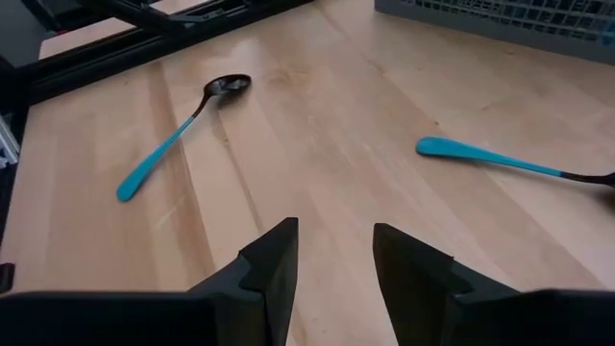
The camera depth at the spoon seen at x=178, y=135 is thirty-four centimetres.
Measured from the camera, the blue handle seen at x=480, y=155 is twenty-six centimetres away.
Of the point at x=328, y=279 and the point at x=413, y=316, the one in front from the camera's view is the point at x=413, y=316.
The camera is separated from the point at x=145, y=137 by thirty-five centimetres.
Checking the point at x=7, y=165 against the point at x=146, y=282, the farther from the camera turns out to be the point at x=7, y=165.
Measured in 3D, the distance from the spoon seen at x=178, y=135 to the blue handle seen at x=480, y=155 is thirty centimetres.
Judging by eye, the point at x=506, y=151 is twenty-seven centimetres from the camera.
From the viewpoint of this photo, the point at x=381, y=113 is thirty-two centimetres away.
